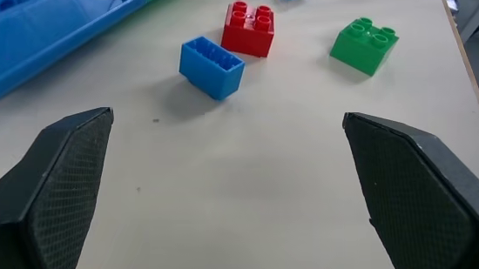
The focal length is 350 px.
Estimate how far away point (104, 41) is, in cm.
20.6
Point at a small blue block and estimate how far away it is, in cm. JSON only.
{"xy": [211, 68], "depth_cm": 17.2}
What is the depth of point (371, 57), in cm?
21.4
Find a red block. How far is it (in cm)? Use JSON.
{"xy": [248, 35], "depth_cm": 21.1}
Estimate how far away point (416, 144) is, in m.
0.072
